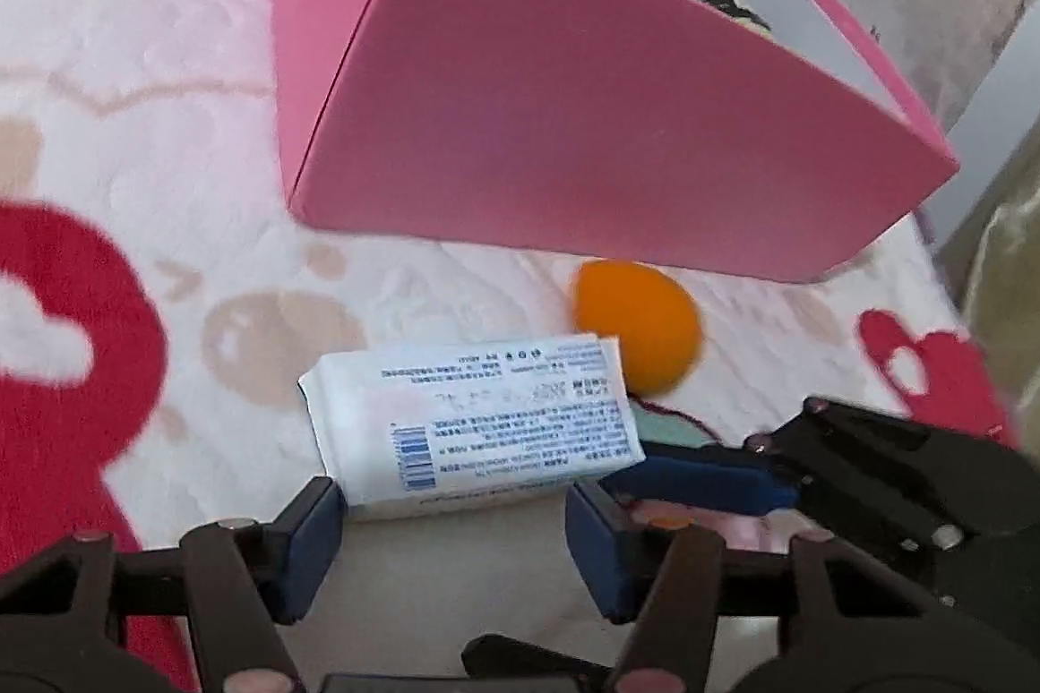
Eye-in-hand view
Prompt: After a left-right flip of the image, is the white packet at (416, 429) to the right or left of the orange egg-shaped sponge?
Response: right

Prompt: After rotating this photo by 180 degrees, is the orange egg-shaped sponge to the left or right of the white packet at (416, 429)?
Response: left

